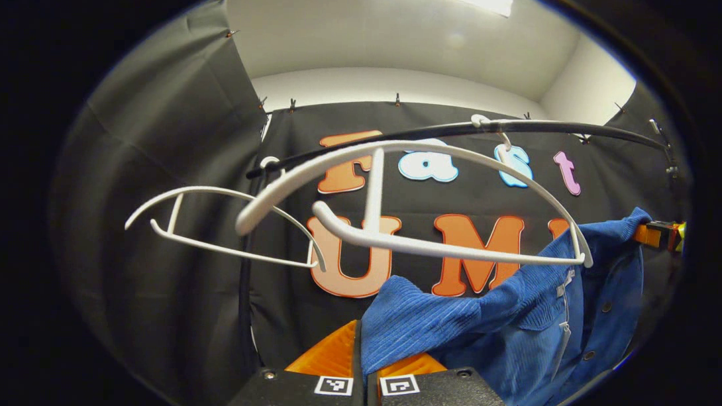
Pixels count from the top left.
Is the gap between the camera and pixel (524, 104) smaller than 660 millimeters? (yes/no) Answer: no
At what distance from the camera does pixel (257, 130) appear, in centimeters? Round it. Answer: Depth: 91 centimeters.
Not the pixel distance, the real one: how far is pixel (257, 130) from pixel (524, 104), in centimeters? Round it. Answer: Close to 235 centimeters.
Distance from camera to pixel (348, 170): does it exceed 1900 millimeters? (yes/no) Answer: no
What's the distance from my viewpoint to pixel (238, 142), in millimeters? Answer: I'd say 748 millimeters.
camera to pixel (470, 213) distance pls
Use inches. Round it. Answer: It's roughly 27 inches from the lens.
